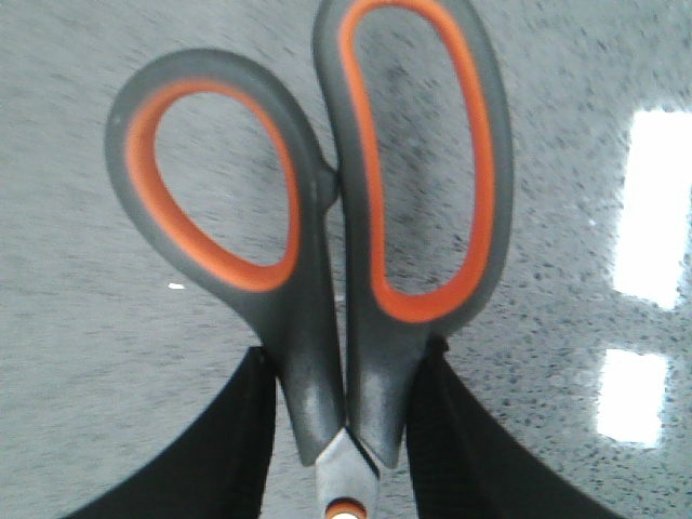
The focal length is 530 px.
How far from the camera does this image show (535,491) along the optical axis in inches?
2.68

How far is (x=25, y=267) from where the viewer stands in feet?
0.995

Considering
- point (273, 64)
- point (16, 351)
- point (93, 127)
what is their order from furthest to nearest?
point (16, 351) → point (93, 127) → point (273, 64)

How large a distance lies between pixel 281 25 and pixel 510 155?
17.4cm

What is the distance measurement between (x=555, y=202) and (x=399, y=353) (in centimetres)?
13.6

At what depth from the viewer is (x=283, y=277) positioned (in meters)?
0.108

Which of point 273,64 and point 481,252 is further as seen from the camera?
point 273,64

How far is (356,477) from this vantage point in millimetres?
114

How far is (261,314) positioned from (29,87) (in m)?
0.258

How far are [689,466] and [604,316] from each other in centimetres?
6.7

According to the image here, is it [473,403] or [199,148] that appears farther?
[199,148]

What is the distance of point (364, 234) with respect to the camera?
0.107 metres

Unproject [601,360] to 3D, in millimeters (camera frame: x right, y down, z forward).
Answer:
(103, 50, 217)

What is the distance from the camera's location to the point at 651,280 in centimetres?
21.0

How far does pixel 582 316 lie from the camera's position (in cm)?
21.8

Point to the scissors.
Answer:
[325, 216]

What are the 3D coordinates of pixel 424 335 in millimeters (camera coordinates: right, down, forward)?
(16, 20, 110)

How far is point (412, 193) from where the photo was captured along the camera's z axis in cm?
23.6
